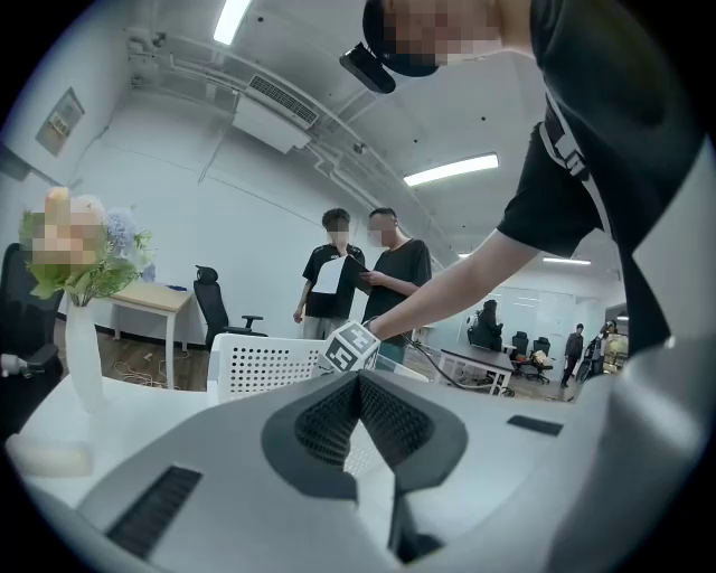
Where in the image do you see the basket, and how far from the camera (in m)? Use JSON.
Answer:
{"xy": [264, 364], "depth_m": 0.329}

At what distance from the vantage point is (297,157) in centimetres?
223.9

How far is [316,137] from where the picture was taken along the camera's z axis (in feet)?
5.94

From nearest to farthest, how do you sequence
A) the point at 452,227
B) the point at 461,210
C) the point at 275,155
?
1. the point at 275,155
2. the point at 461,210
3. the point at 452,227

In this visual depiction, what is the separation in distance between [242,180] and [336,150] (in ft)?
4.48

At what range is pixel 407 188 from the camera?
2415 mm

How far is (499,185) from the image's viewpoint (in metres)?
2.37

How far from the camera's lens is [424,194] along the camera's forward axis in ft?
11.21

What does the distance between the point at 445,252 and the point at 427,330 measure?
2.82 meters

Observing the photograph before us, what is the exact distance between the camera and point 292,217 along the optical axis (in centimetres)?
237.2

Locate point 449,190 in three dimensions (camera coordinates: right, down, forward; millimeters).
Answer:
(1960, -2036, 3063)

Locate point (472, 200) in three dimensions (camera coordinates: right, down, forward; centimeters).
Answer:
(258.4, -191.3, 311.6)

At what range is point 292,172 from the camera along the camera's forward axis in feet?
7.38

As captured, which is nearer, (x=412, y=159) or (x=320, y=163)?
(x=320, y=163)

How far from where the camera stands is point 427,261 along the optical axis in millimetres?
962

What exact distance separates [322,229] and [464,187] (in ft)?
9.72

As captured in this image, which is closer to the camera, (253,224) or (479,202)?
(253,224)

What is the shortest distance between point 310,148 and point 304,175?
1.923 feet
